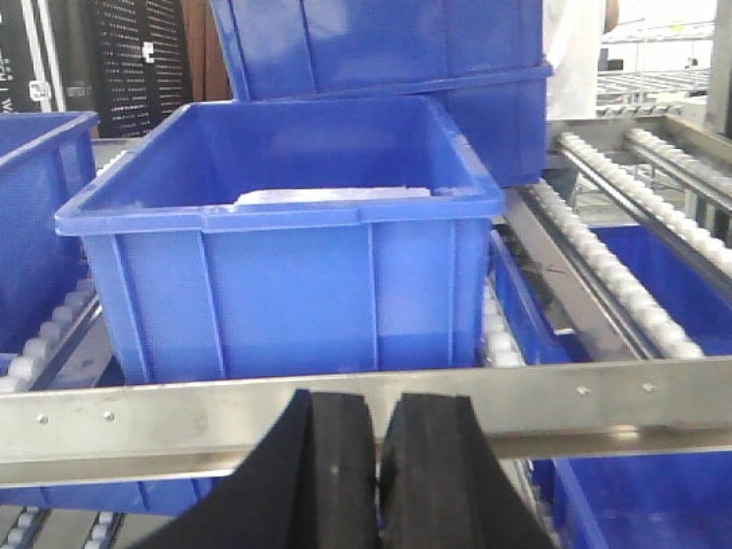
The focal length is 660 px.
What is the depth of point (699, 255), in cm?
87.1
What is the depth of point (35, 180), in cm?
75.8
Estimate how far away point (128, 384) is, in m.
0.59
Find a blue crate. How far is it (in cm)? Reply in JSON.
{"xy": [470, 54], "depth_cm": 90.7}
